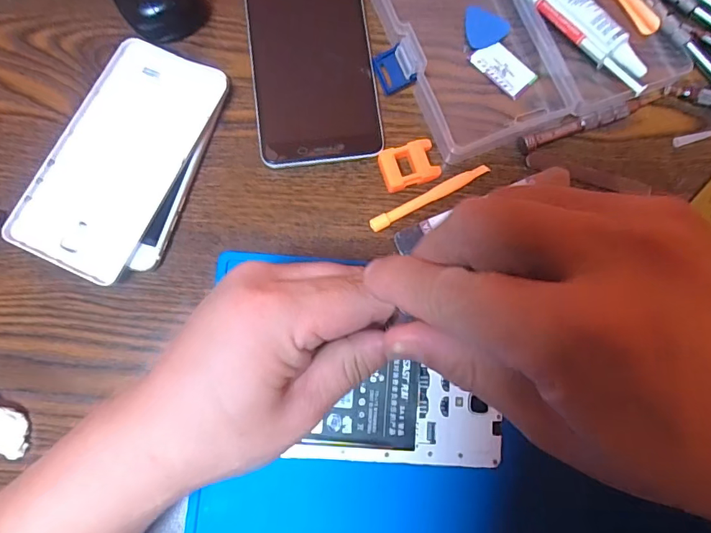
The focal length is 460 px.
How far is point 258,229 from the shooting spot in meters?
0.28

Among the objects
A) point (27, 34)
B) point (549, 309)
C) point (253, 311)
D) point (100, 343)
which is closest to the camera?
point (549, 309)

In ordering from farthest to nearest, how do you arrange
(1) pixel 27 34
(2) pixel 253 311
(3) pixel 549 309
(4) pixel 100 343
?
(1) pixel 27 34 > (4) pixel 100 343 > (2) pixel 253 311 > (3) pixel 549 309

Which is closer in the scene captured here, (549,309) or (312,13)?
(549,309)

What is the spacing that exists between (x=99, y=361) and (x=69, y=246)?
6.9cm

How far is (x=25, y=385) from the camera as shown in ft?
0.86

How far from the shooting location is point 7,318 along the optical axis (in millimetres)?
270

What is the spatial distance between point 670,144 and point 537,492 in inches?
9.26

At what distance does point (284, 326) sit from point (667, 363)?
11.9cm

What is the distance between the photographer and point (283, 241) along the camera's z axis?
28.2cm

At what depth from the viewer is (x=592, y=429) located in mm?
122

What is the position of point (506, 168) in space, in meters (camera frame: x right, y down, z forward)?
(0.097, -0.063, 0.295)

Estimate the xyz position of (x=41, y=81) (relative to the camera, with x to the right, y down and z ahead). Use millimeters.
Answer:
(-201, -118, 296)

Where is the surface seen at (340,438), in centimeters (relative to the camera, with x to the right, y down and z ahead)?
(-0.8, 9.6, 25.6)

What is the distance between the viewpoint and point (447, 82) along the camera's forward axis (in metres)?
0.30

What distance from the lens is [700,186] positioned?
0.963 ft

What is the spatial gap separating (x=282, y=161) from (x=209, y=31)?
0.351ft

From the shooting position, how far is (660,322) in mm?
107

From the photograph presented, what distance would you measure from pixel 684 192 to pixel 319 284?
25.5 centimetres

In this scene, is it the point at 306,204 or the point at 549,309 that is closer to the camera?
the point at 549,309

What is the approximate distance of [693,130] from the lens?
302 mm
